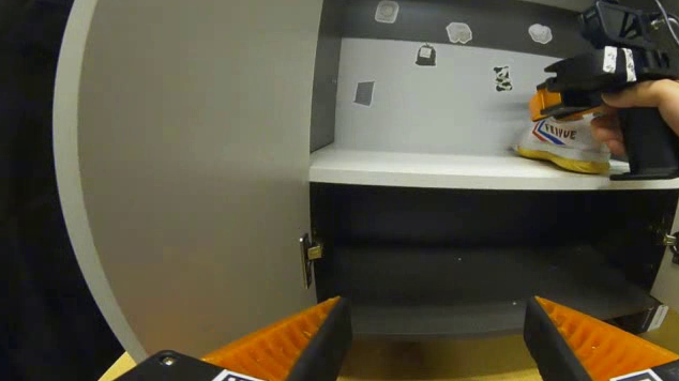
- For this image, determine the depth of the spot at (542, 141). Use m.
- Estimated at 0.347 m.
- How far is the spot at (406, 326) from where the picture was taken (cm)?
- Approximately 34.6 cm.
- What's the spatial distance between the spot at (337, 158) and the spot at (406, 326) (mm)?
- About 228 mm.
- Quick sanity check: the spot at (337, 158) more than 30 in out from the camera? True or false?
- false
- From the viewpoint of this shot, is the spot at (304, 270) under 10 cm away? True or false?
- false
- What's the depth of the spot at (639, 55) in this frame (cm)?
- The spot at (639, 55) sits about 17.1 cm away.
